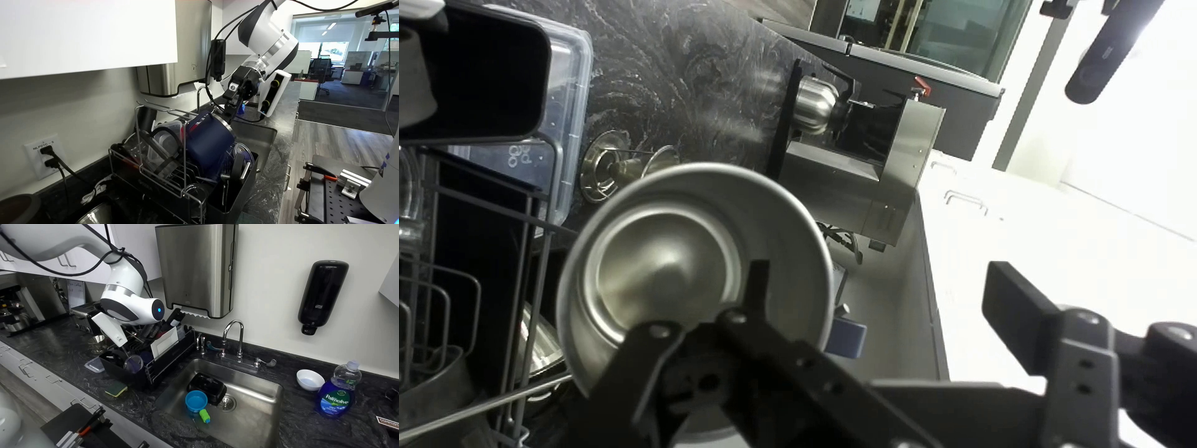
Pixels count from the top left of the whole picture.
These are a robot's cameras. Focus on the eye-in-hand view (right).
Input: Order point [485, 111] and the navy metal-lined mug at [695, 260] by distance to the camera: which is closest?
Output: The navy metal-lined mug at [695, 260] is nearer.
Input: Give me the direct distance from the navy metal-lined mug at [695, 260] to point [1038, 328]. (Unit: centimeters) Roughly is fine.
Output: About 12 centimeters, straight-line.
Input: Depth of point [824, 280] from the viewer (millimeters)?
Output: Maybe 166 millimeters.
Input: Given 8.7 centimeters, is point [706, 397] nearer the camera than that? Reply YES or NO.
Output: NO.
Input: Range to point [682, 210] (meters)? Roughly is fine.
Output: Point [682, 210] sits about 0.17 meters away.
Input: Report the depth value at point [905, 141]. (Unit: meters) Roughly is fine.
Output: About 1.37 meters.
